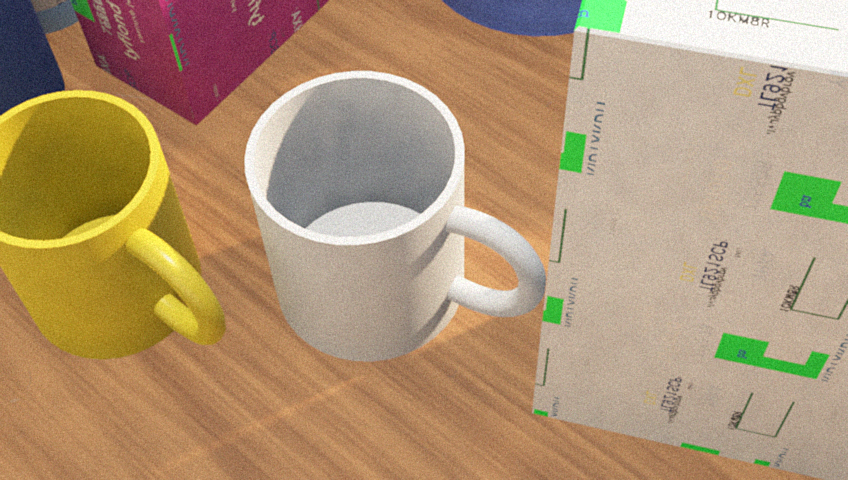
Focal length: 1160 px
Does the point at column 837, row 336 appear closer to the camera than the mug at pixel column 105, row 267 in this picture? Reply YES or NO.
YES

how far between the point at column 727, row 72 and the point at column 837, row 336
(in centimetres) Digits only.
11.4

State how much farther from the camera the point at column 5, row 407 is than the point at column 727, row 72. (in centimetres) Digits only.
18.0

